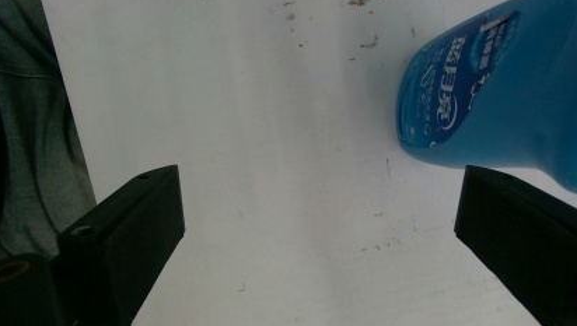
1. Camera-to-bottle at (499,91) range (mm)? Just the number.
124
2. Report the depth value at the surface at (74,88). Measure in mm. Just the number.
237
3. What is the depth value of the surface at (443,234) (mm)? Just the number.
251
